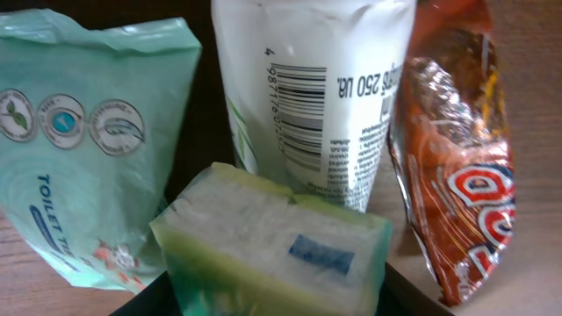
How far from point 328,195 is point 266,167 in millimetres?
19

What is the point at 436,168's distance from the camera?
0.132 metres

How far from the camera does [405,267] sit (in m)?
0.191

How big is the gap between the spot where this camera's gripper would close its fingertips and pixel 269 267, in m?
0.037

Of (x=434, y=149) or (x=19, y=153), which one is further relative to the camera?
(x=434, y=149)

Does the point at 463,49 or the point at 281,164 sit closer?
the point at 281,164

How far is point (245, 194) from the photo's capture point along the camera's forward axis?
7.1 cm

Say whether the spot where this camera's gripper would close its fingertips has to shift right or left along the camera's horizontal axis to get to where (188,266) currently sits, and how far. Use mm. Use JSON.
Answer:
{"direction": "left", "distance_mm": 20}

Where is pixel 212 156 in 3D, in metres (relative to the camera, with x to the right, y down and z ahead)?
(-0.031, -0.001, 0.129)

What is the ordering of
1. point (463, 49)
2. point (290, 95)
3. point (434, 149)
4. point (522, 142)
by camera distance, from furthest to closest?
1. point (522, 142)
2. point (434, 149)
3. point (463, 49)
4. point (290, 95)

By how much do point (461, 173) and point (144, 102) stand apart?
13.4 cm

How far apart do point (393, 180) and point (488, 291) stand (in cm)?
15.9

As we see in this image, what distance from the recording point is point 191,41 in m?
0.075

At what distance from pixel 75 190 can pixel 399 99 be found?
11.5 centimetres

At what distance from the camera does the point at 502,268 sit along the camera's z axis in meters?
0.211

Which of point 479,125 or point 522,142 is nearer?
point 479,125

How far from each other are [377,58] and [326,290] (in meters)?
0.048

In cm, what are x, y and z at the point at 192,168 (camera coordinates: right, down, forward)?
(-4.0, 0.5, 13.0)

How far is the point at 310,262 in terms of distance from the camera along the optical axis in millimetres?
60

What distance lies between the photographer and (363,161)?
72 mm

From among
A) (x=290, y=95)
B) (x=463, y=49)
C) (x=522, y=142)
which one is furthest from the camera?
(x=522, y=142)

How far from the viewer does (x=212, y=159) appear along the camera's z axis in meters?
0.129

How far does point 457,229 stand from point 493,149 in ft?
0.189

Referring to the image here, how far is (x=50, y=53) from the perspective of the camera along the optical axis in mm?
77

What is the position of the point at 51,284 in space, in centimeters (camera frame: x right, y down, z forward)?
(-12.4, 6.8, 15.2)

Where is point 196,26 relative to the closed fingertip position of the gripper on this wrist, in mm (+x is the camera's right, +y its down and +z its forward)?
(-30, -81, 7)

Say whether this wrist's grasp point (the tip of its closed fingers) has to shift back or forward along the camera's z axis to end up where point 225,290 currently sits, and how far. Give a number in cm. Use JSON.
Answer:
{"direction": "back", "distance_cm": 3.2}
